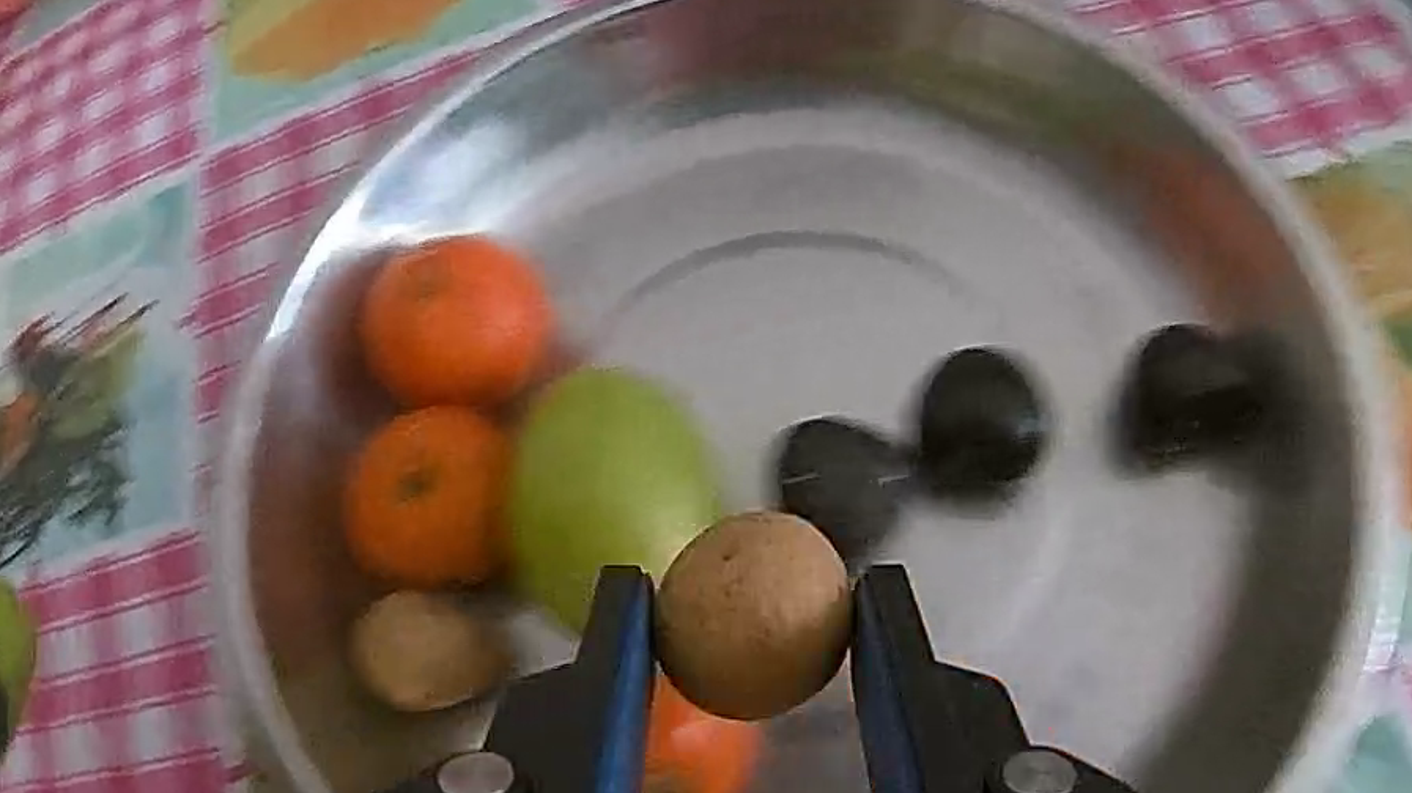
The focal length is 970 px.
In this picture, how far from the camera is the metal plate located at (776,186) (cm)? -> ~23.5 centimetres.
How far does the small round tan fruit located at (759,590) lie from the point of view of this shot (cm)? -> ~11.3 centimetres.
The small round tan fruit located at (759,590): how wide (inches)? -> ~0.9 inches.
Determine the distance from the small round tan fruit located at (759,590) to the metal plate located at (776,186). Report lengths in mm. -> ~140 millimetres.
